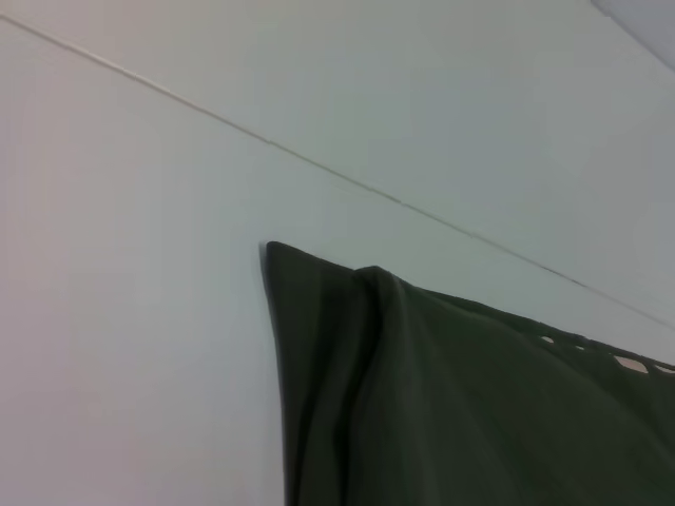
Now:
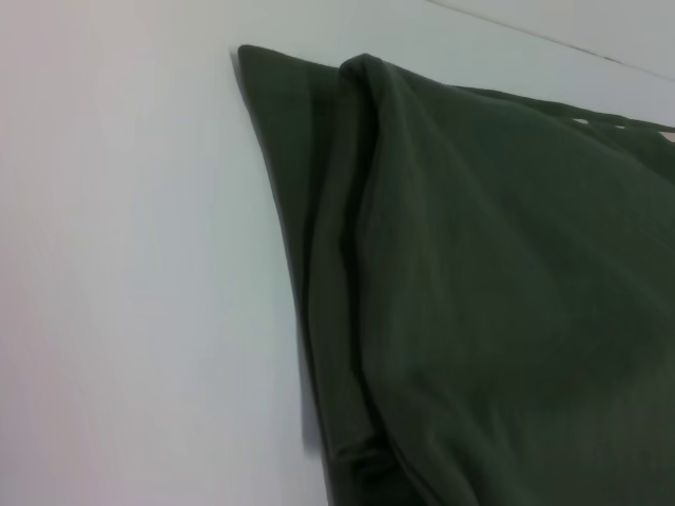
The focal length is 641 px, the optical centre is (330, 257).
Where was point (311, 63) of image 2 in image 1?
[326, 261]
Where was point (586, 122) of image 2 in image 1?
[552, 341]
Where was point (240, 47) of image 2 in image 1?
[269, 243]
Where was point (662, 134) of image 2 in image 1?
[617, 359]
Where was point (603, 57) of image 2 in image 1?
[570, 280]
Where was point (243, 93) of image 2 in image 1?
[265, 281]
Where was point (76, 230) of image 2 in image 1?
[106, 394]
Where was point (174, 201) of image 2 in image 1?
[194, 375]
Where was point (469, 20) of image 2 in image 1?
[459, 236]
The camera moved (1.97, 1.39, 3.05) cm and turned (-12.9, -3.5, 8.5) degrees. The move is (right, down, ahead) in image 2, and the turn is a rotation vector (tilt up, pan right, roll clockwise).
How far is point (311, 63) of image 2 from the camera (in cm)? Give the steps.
Same point in image 1: (326, 261)
Lens distortion: small
With the camera's turn undone = (326, 261) rotated by (12.9, 3.5, -8.5) degrees = (355, 112)
Disparity in y = 112 - 63 = 49 px
Pixels from centre = 112 - 257 = -145 px
Depth = (focal length × move down - pixels from centre × move ahead) / disparity = (641 × 1.39 - (-145) × 3.05) / 49 = (890.99 - (-442.25)) / 49 = 1333.24 / 49 = 27.2 cm
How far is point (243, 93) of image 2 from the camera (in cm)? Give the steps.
Same point in image 1: (265, 281)
Lens distortion: small
With the camera's turn undone = (265, 281) rotated by (12.9, 3.5, -8.5) degrees = (297, 143)
Disparity in x = 297 - 243 = 54 px
Pixels from centre = 297 - 330 = -33 px
Depth = (focal length × move right - pixels from centre × move ahead) / disparity = (641 × 1.97 - (-33) × 3.05) / 54 = (1262.77 - (-100.65)) / 54 = 1363.42 / 54 = 25.2 cm
